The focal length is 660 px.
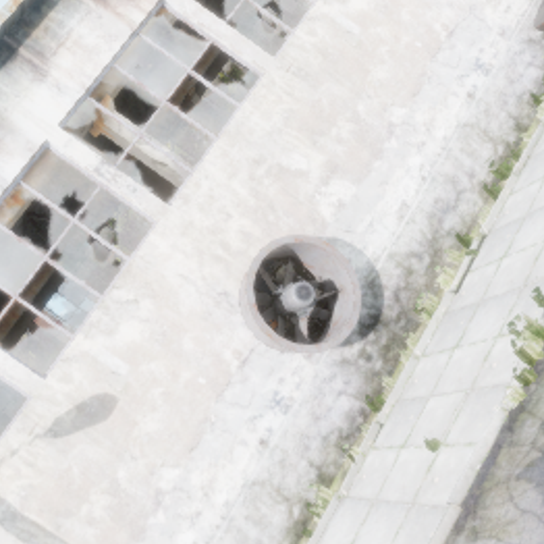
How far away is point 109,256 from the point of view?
1497 inches

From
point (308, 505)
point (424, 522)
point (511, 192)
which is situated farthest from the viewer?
point (511, 192)

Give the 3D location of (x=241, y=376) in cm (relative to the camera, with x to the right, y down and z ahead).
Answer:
(-63, 196, 1233)

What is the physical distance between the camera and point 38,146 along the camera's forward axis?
476 inches

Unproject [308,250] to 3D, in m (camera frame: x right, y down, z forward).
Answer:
(0.57, -0.37, 13.14)

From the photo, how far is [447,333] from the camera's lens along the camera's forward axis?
1277cm

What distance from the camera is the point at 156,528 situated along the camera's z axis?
11.0 meters

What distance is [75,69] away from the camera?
12.8 meters

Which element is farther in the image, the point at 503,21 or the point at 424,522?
the point at 503,21

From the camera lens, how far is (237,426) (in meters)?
12.0

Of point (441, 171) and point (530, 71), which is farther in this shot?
point (530, 71)

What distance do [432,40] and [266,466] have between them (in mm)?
10076

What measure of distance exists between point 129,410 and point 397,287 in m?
5.96

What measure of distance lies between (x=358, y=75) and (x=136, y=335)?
7485mm

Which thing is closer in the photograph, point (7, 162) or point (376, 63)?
point (7, 162)

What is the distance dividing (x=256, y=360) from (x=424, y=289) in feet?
12.8

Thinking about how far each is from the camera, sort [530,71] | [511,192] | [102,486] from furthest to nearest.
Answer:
[530,71], [511,192], [102,486]

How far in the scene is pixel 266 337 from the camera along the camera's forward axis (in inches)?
486

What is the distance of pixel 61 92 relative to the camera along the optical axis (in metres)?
12.5

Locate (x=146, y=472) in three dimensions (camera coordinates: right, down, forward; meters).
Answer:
(-2.21, 3.51, 11.18)

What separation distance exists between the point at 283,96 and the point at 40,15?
16.9 feet

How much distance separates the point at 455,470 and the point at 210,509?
420 cm

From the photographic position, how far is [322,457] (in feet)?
41.0
